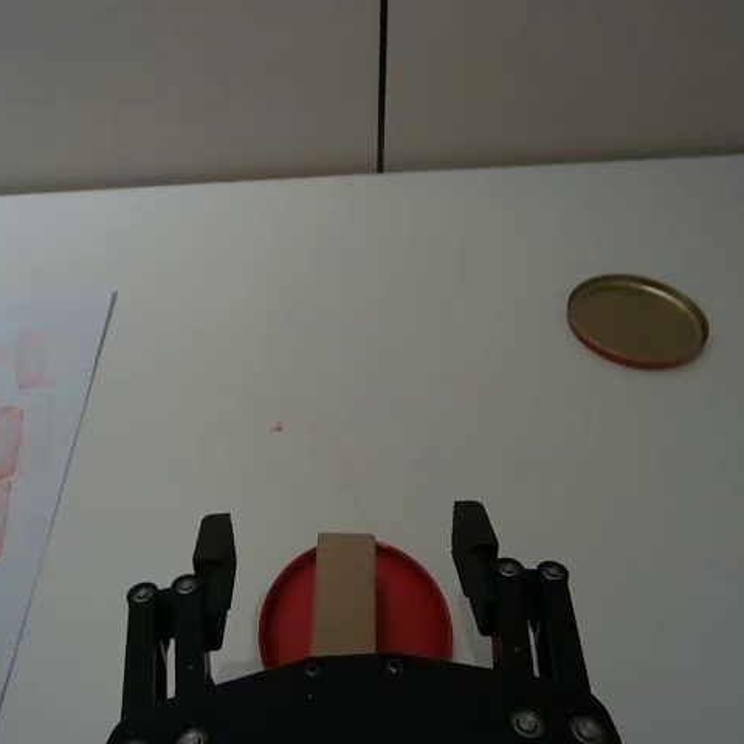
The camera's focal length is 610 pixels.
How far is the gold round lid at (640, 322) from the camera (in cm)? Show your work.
Actual size ≈ 6.7 cm
Edge pixels: (568, 304), (708, 339)
Apparent size = √((708 − 568)² + (339 − 304)²) = 144 px
Distance from the camera = focal length × actual size ÷ apparent size = 610 × 6.7 ÷ 144 = 28.4 cm
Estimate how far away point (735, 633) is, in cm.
21.1
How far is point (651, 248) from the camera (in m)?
0.342
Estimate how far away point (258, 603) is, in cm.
22.4
